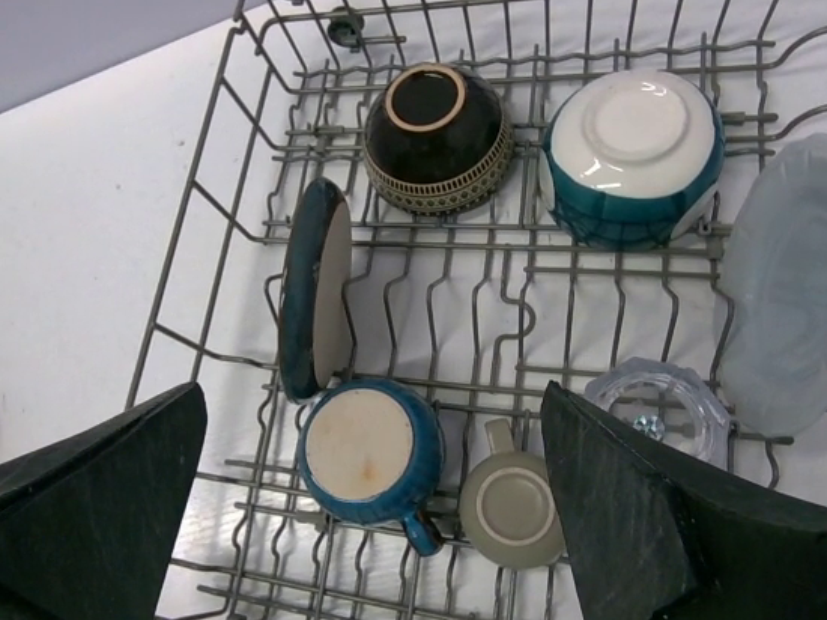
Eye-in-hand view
Q: Relative to my gripper, is the dish rack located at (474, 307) on the left or the right?
A: right
Q: Tell the distance of the fingers tips to the blue cup located at (370, 443). Measure in cm.
A: 18.3 cm
Q: Compute the distance along the gripper's forward axis from the finger tips to the dish rack. Measure in cm.
A: 19.3 cm
